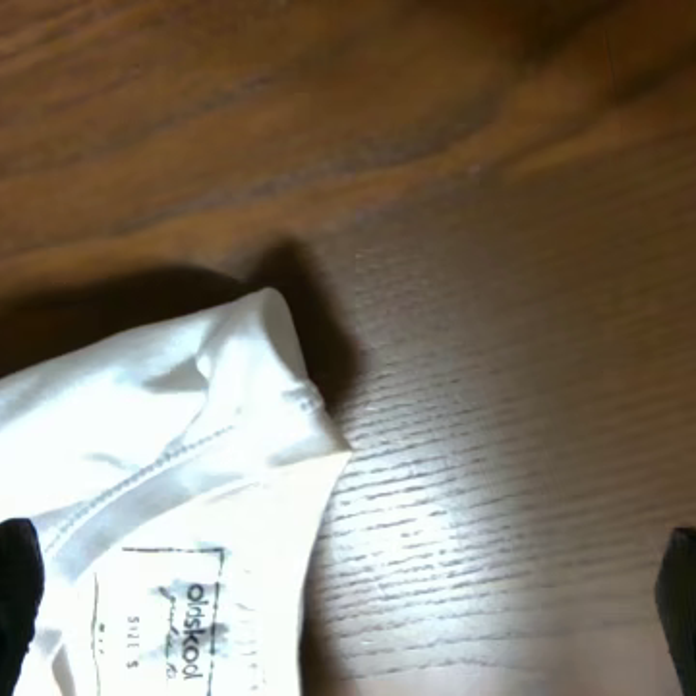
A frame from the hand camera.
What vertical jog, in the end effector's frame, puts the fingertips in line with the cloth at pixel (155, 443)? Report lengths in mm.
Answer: down 29 millimeters
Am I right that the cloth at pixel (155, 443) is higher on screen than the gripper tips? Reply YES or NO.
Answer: YES
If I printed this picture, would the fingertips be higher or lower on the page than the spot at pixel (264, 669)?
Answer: higher
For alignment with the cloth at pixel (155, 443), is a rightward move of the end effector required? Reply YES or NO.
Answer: NO
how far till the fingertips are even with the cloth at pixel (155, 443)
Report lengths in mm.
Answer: 79 millimeters
